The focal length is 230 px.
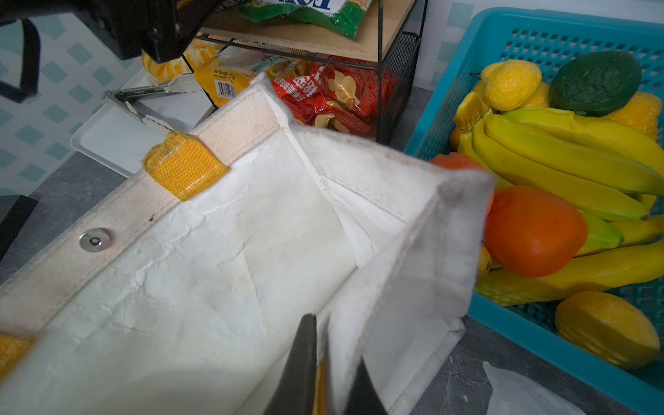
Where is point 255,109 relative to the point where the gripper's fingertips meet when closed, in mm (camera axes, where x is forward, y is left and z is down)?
(60, 46, -106)

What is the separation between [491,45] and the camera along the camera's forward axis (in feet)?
1.045

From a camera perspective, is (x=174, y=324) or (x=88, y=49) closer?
(x=174, y=324)

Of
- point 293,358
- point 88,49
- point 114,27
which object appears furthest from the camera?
point 88,49

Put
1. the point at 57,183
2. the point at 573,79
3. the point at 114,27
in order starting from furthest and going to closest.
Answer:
the point at 57,183 → the point at 573,79 → the point at 114,27

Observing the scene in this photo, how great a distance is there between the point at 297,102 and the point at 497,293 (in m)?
0.288

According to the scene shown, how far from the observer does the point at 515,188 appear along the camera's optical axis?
0.213m

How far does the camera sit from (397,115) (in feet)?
1.186

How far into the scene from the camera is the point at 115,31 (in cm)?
13.9

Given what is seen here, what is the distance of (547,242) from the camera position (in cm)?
18.4

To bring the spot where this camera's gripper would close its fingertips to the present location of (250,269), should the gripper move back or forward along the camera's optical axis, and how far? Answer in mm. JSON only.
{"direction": "forward", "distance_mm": 114}

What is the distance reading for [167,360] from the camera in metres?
0.190

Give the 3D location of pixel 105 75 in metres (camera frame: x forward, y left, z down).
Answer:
(0.542, 0.515, -0.268)

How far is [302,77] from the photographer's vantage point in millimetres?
262

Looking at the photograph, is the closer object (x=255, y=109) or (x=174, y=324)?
(x=255, y=109)

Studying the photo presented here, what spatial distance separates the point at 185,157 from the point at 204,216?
47mm

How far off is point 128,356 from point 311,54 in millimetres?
290

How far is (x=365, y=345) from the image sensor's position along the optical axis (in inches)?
2.71

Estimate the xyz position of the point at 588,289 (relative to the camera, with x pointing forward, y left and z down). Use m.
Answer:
(0.214, -0.241, 0.079)

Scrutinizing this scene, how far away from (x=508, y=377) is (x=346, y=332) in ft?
0.857

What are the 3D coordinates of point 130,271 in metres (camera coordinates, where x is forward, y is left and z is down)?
(0.168, 0.142, 0.050)

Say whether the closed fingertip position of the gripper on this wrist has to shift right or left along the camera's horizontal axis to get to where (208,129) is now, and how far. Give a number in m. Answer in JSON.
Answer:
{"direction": "left", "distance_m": 0.077}

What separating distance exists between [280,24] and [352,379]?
0.292 metres

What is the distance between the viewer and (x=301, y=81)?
0.263m

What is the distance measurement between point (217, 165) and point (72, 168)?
0.517 m

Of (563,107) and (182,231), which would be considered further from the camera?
(563,107)

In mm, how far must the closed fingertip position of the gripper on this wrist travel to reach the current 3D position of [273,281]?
135
